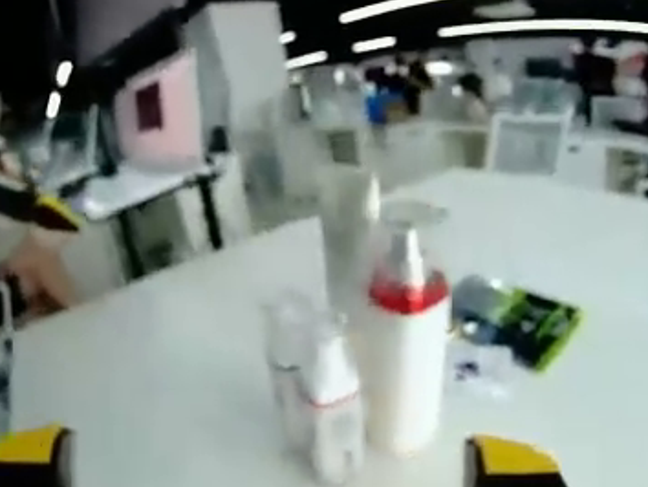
Query: Can you see whether the point at (517,359) or the point at (207,196) is farther from the camera?
Result: The point at (207,196).
Query: Would you say the point at (275,15) or the point at (546,165) is farther from the camera?
Result: The point at (275,15).
Query: From this vantage point, how far off is the point at (280,83)?
Result: Approximately 4.54 m.
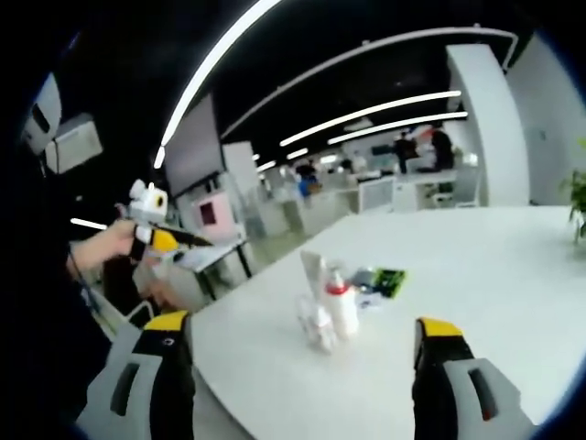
Query: Can you see whether the point at (356,238) or the point at (398,214) is farther from the camera?
Result: The point at (398,214).
Query: Would you say the point at (205,240) or the point at (177,162) is farther from the camera?
Result: The point at (177,162).
Query: From this vantage point, how far off is the point at (283,90)?
Result: Approximately 2.59 m.
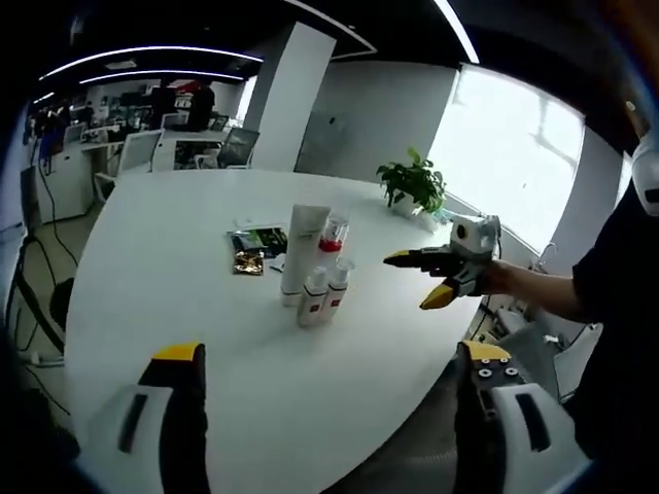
Query: Can you see whether the point at (419,115) or the point at (297,256) is farther from the camera?
Result: The point at (419,115).
Query: Would you say the point at (412,182) or the point at (283,113) is farther from the camera?
Result: The point at (283,113).
Query: From this vantage point, how far off is the point at (231,83)?
Result: Approximately 4.14 m.
